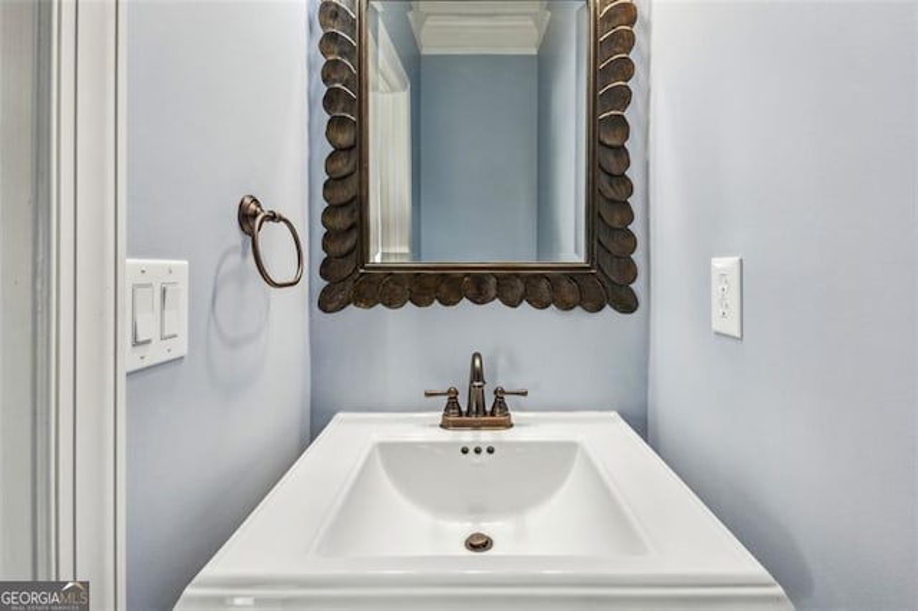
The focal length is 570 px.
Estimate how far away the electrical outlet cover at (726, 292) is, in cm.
83.0
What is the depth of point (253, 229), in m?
0.849
